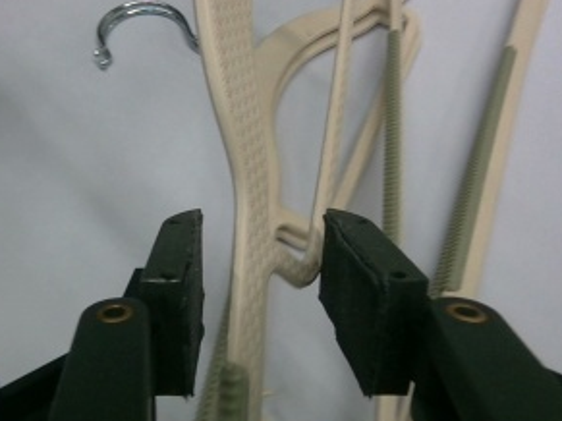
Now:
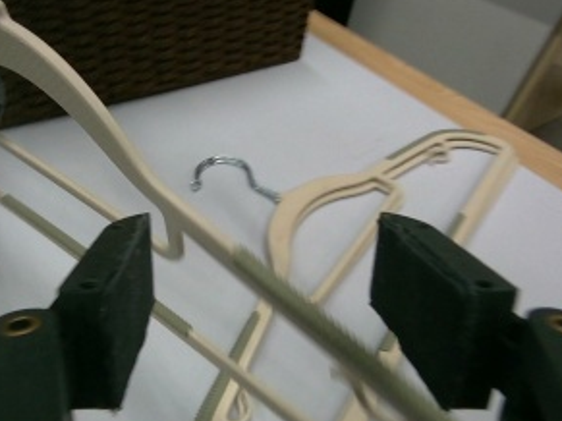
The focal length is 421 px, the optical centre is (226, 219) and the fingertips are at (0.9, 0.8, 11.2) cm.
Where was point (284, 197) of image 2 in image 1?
[253, 55]
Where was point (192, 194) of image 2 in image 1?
[101, 74]
